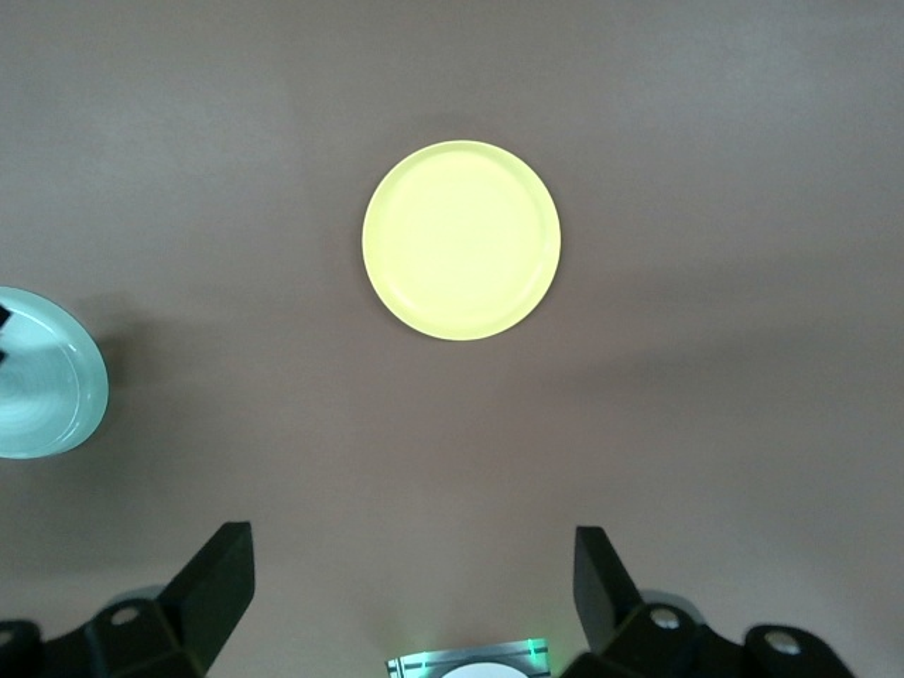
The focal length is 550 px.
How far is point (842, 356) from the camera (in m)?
0.562
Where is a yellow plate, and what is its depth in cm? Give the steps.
Pixel: (459, 240)
Edge pixels: (390, 170), (532, 312)
Size in pixels = √((532 - 390)² + (312 - 170)²) = 201 px
Actual size ≈ 18.7 cm
Depth = focal length × actual size / size in pixels = 550 × 18.7 / 201 = 51.2 cm
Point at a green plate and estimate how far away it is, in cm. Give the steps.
Pixel: (43, 382)
Edge pixels: (55, 304), (55, 454)
Size in pixels = 454 - 304 = 150 px
Actual size ≈ 14.7 cm
Depth = focal length × actual size / size in pixels = 550 × 14.7 / 150 = 53.9 cm
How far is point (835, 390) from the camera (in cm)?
57.2
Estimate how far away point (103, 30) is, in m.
0.466
